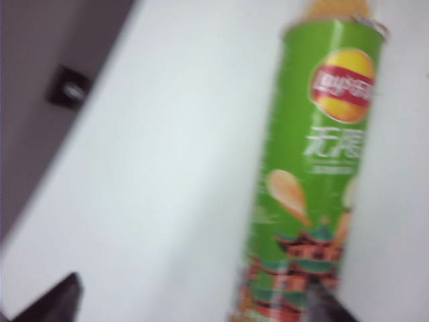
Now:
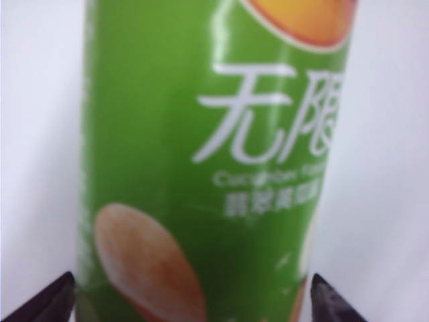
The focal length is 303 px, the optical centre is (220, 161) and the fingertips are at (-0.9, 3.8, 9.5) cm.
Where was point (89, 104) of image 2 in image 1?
[272, 140]
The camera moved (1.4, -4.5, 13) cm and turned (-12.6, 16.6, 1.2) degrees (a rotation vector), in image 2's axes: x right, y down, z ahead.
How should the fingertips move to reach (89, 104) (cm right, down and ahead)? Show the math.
Match in image 1: (272, 140)
Lens distortion: small
With the camera's turn undone = (272, 140) rotated by (12.6, -16.6, -1.2) degrees = (182, 71)
Shift in x = 182 − 89 = 93 px
Pixels from centre = 182 − 220 = -38 px
Depth = (focal length × move right − pixels from centre × move ahead) / shift = (303 × 1.4 − (-38) × 13) / 93 = (424.2 − (-494)) / 93 = 918.2 / 93 = 9.9 cm
Right of the camera = (x − centre x) × depth / focal length = (89 − 220) × 9.9 / 303 = -4.3 cm
Down from the camera = (y − centre y) × depth / focal length = (104 − 161) × 9.9 / 303 = -1.9 cm
From the fingertips = (right, down, depth) − fingertips = (-4.3, -1.9, 9.9) − (-0.9, 3.8, 9.5) = (-3.4, -5.7, 0.4) cm
Is that point where the fingertips would close? no
